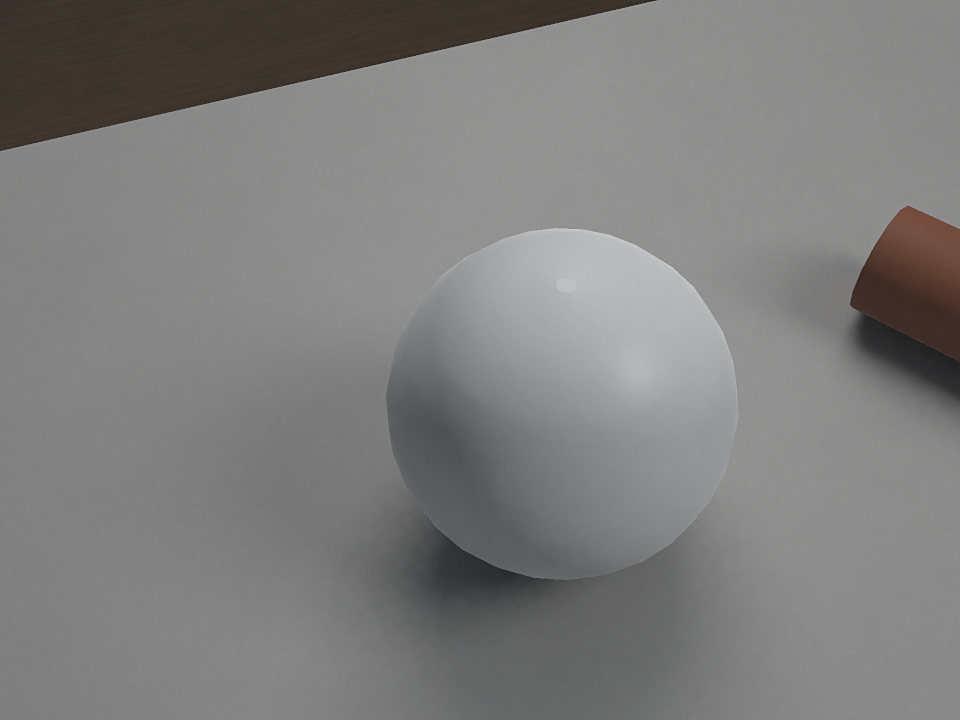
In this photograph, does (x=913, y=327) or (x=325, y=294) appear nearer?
(x=913, y=327)

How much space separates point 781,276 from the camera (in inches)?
10.41

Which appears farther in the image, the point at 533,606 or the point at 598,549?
the point at 533,606

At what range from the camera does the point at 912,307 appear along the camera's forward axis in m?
0.236

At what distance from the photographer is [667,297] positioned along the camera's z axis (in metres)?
0.184

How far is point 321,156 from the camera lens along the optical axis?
0.968 feet

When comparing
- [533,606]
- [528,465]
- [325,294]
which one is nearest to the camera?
[528,465]

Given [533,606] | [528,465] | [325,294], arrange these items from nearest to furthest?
[528,465] → [533,606] → [325,294]

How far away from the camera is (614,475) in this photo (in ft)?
0.575

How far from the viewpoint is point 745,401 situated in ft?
0.794

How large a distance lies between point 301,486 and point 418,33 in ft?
4.275

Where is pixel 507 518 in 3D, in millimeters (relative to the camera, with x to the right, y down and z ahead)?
(4, 25, 181)

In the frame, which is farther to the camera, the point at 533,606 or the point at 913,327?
the point at 913,327

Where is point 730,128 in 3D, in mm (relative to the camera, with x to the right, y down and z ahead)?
(66, -61, 298)

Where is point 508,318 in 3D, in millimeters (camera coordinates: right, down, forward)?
(4, -7, 178)

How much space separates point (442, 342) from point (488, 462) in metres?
0.021

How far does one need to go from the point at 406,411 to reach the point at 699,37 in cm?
18.4

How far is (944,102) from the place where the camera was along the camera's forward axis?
302mm

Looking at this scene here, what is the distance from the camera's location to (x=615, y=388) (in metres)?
0.174

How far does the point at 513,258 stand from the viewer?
18.7cm

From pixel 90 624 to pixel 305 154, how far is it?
13.5cm

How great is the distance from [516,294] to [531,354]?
0.44 inches

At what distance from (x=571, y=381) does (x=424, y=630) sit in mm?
65
